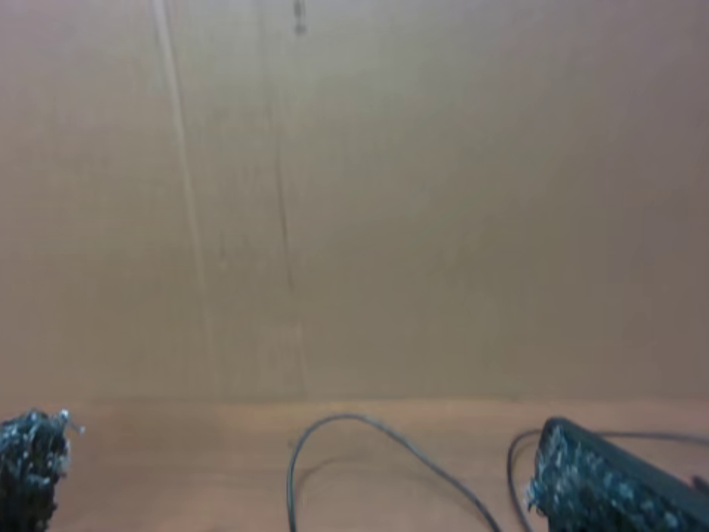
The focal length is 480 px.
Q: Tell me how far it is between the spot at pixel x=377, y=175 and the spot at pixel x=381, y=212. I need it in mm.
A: Around 49 millimeters, point to point.
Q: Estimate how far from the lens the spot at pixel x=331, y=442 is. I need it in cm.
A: It's 61.3 centimeters away.
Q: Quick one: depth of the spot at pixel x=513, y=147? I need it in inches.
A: 23.8 inches or so.
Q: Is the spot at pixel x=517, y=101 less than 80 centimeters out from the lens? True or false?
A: true
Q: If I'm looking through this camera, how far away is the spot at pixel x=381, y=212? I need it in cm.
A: I'd say 64.3 centimeters.
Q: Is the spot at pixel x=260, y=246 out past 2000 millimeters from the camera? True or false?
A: false
